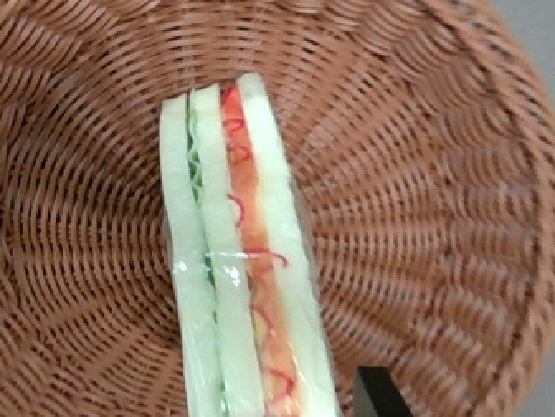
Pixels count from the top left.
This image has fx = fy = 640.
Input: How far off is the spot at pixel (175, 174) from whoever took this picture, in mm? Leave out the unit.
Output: 259
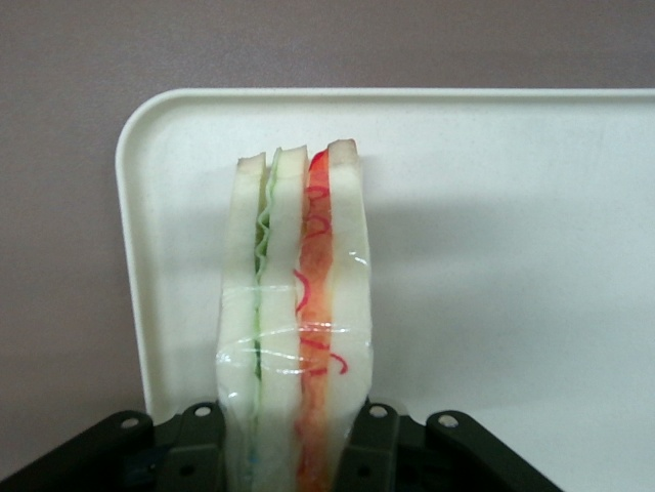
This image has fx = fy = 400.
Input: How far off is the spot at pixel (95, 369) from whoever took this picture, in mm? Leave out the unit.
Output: 209
